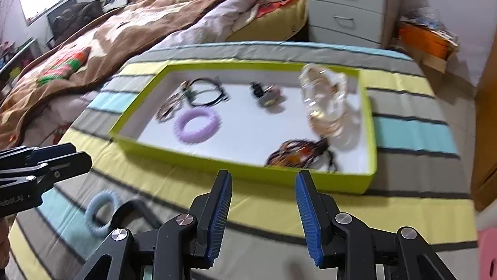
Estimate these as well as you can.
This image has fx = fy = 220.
Query: From the lilac bead at pixel (204, 133), in which camera directions and by how much does the lime-green tray at pixel (142, 111) lie? Left/right, up/down, forward/back please.
(A) right 99 mm / down 27 mm / forward 33 mm
(B) left 99 mm / down 27 mm / forward 33 mm
(C) right 99 mm / up 27 mm / forward 33 mm
(D) left 99 mm / up 27 mm / forward 33 mm
Result: D
Query: In the robot's view, is the lilac bead at pixel (204, 133) wider than 130 mm?
(A) No
(B) Yes
Result: A
